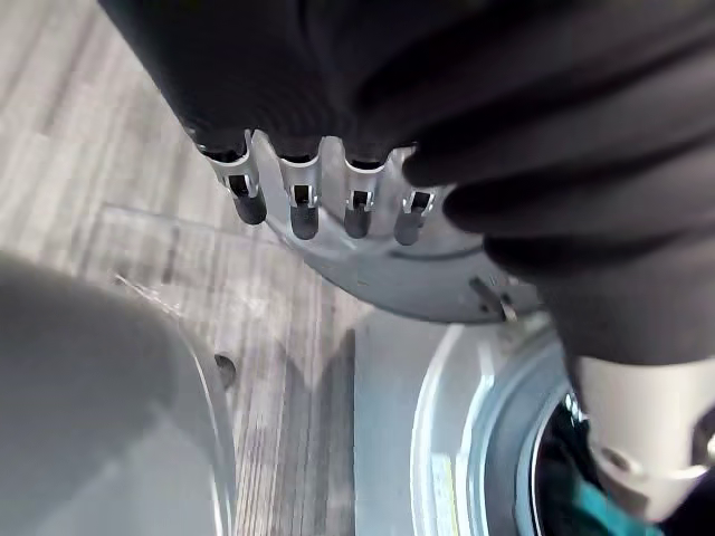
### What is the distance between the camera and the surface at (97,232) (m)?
approx. 0.520 m

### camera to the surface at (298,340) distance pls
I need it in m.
approx. 0.599 m

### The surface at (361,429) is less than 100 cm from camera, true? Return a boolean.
true

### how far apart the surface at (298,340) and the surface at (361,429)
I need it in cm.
approx. 19.1 cm

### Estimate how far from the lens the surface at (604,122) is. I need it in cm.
approx. 5.0 cm

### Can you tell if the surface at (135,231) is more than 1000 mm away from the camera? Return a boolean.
false

